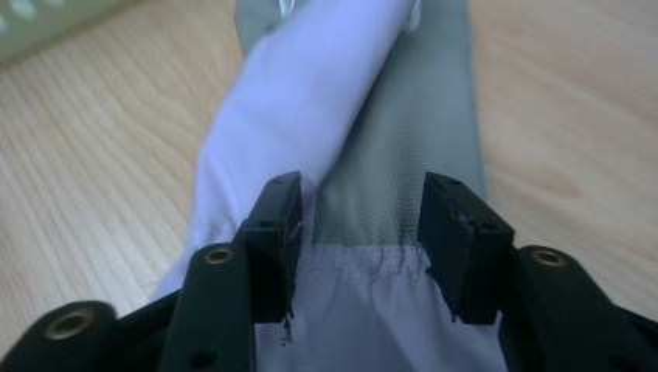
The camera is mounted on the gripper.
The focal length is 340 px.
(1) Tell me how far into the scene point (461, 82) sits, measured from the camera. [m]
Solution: 0.162
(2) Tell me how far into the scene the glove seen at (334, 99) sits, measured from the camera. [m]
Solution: 0.114
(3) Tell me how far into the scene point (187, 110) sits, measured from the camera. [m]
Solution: 0.163
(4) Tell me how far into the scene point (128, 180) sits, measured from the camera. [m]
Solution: 0.147
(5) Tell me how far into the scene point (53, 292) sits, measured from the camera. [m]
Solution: 0.127
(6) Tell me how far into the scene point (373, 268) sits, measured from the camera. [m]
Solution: 0.115
